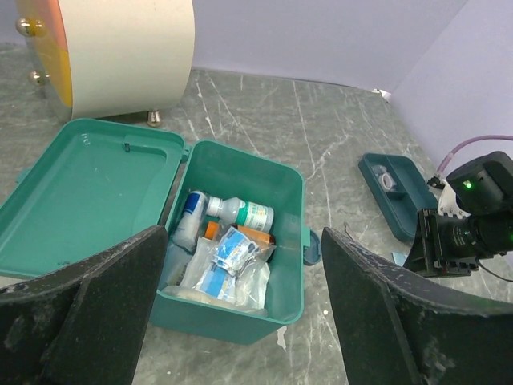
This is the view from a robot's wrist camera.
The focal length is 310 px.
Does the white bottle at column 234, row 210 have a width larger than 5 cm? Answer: No.
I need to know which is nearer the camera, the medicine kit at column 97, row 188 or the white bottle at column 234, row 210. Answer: It looks like the medicine kit is nearer.
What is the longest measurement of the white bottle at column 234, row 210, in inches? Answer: close to 3.8 in
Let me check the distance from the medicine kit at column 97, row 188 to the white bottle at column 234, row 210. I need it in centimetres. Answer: About 18.4 cm apart.
